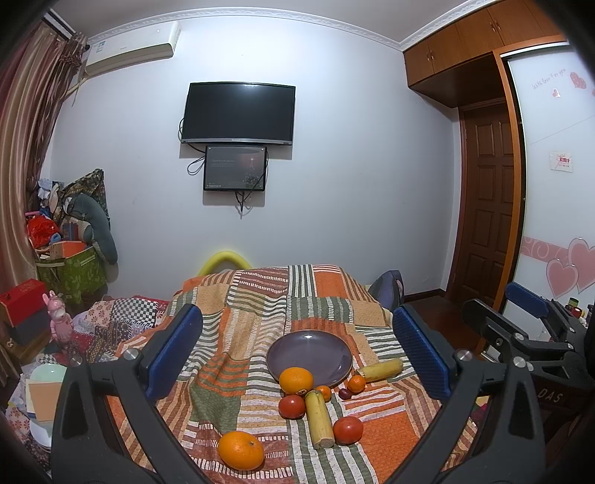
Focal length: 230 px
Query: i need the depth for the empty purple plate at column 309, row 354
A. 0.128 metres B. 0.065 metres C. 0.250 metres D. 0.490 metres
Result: D
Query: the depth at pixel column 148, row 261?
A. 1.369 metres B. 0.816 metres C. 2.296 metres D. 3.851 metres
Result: A
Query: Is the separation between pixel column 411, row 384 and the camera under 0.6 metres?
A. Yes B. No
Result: A
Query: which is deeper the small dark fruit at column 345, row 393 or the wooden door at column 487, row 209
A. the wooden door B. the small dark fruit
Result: A
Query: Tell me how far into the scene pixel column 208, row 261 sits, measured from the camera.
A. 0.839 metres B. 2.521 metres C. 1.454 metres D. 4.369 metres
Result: C
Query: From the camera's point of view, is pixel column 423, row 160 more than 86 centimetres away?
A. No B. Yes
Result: B
